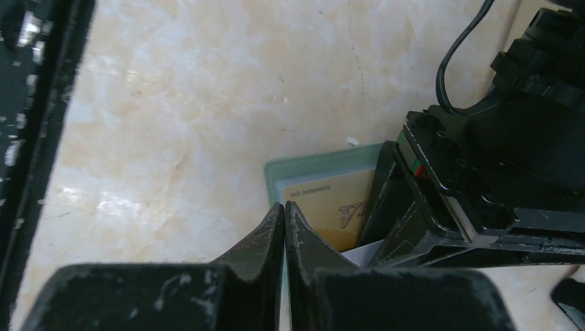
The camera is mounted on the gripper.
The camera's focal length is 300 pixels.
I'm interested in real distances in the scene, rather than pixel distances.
The distance from the point at (50, 125) to the point at (270, 112) is 124 millimetres.
The camera sees the point at (262, 17) at a depth of 178 millimetres.
Judging by eye, the point at (174, 216) is 183 millimetres from the camera.
Measured in 3D, the distance from the point at (78, 130) to the point at (335, 108) is 152 millimetres.
The Euclidean distance from the point at (43, 118) to the point at (174, 216) measures 89 millimetres.
In camera coordinates, the point at (43, 118) has a depth of 162 millimetres.
